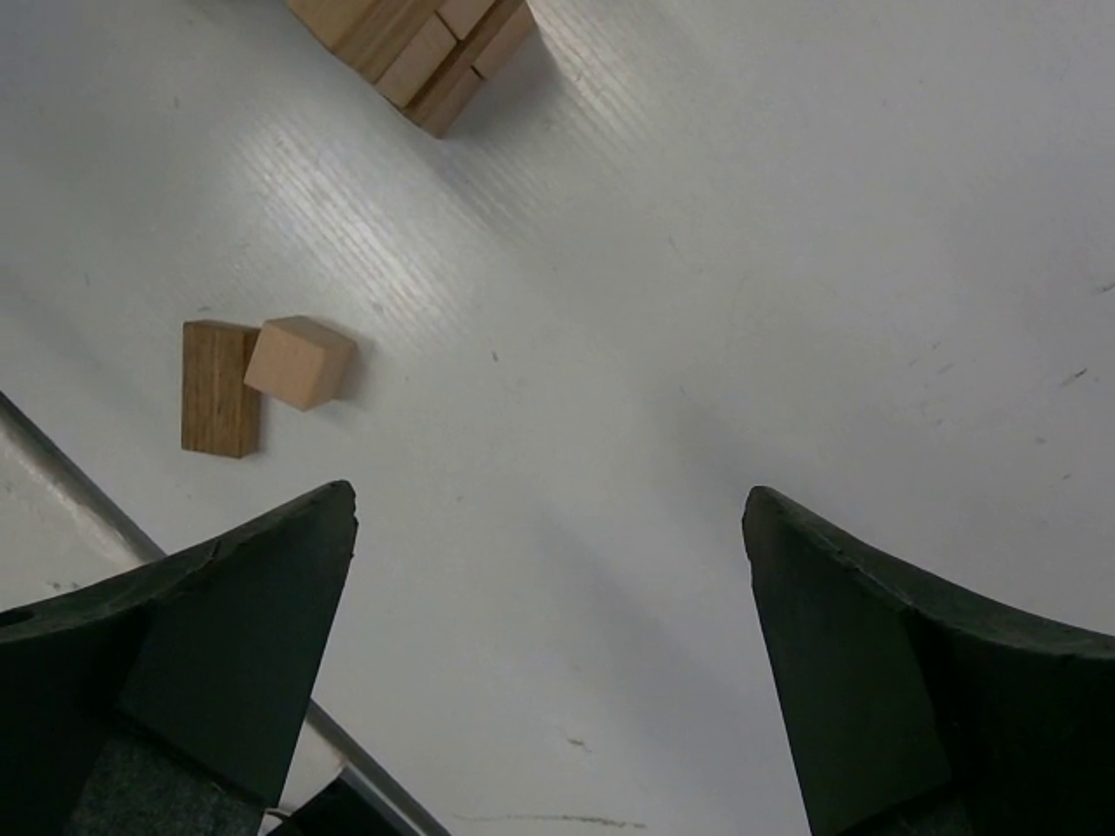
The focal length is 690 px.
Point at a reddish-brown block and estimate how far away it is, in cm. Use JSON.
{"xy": [300, 357], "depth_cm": 28.2}
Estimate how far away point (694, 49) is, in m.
0.27
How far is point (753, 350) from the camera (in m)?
0.29
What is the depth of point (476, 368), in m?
0.30
